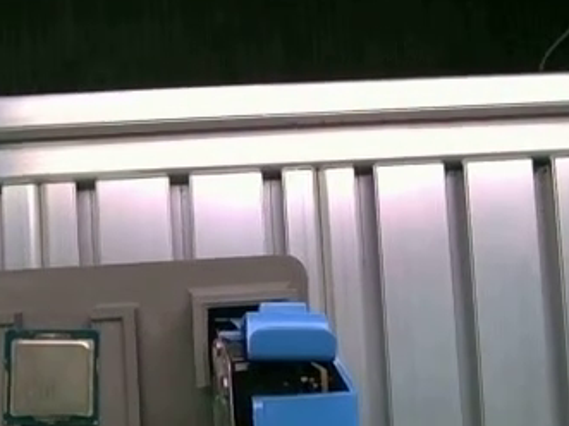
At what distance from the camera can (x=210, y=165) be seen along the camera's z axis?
28.9 centimetres

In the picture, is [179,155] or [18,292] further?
[179,155]

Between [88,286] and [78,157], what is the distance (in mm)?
55

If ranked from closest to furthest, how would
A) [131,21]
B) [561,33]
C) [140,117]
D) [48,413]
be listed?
[48,413]
[140,117]
[131,21]
[561,33]

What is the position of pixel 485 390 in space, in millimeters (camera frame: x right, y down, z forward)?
(86, 76, 291)

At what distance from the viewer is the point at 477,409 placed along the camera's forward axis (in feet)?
0.955

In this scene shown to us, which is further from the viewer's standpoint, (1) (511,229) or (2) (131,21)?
(2) (131,21)

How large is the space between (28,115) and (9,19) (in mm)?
913

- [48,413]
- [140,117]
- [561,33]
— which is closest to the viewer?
[48,413]

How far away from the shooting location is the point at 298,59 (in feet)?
3.710

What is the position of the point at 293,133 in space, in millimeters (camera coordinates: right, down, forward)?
(3, -34, 297)

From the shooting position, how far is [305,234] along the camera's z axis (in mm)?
291

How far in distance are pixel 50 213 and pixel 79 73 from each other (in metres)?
0.872

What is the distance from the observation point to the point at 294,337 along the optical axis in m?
0.125

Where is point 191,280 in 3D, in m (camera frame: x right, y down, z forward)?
(-0.038, 0.028, 0.276)

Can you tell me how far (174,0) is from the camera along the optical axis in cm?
111.9

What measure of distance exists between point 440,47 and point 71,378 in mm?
1026

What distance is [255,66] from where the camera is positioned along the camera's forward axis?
1.121 metres

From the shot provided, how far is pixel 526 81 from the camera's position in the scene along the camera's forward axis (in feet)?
1.011

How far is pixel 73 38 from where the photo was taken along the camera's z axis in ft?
3.590

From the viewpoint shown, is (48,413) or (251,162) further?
(251,162)

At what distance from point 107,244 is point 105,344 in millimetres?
43

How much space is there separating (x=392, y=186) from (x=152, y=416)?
0.459ft
